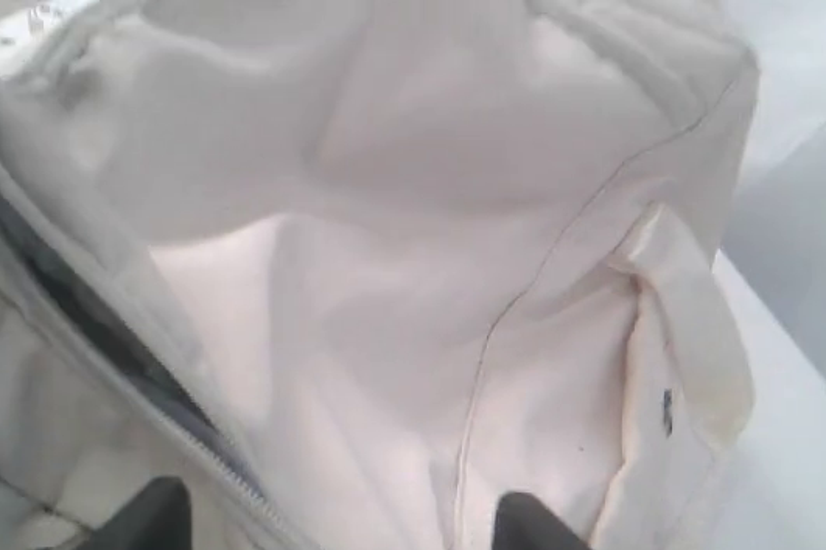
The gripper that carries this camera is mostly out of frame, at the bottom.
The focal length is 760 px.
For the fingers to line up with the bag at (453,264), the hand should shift 51 millimetres to the right.
